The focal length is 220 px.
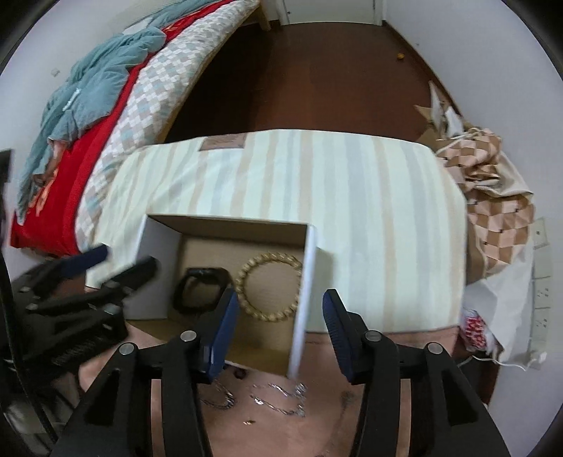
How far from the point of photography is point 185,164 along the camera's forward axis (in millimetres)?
293

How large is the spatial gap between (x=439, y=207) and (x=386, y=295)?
123 millimetres

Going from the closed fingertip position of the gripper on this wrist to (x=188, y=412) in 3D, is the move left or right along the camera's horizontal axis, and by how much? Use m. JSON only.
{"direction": "left", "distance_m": 0.027}

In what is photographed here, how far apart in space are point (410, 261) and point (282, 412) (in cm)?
21.9

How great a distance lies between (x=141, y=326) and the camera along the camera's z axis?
17.6 centimetres

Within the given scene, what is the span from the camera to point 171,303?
0.796 ft

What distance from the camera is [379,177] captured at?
0.23 m

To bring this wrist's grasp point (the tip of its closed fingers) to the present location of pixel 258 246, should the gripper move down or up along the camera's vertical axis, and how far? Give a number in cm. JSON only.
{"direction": "up", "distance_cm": 2.8}

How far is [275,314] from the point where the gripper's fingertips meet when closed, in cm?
9.4

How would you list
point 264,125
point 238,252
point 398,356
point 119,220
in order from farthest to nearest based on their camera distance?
point 264,125
point 119,220
point 238,252
point 398,356

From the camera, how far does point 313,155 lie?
25.7cm

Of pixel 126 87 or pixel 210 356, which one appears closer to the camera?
pixel 210 356

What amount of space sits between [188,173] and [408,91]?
1174mm

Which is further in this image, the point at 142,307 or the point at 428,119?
the point at 428,119

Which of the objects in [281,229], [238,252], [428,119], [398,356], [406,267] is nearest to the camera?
[398,356]

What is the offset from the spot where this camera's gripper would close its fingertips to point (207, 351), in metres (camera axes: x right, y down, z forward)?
(-0.029, 0.006, -0.058)

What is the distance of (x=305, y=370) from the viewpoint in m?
0.20

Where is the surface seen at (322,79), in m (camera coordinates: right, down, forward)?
(0.224, -0.840, 0.899)

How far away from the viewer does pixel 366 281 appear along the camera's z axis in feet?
0.68

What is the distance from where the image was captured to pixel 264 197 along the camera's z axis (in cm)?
25.6

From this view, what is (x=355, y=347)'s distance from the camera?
0.242 ft

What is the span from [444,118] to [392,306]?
0.68 metres

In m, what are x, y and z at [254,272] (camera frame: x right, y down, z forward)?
(-0.028, 0.037, 0.231)

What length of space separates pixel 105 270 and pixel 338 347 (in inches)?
14.89

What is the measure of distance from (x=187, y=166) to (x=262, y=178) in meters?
0.12

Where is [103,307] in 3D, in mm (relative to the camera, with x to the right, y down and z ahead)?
(-95, 37, 84)

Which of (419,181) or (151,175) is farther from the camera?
(151,175)
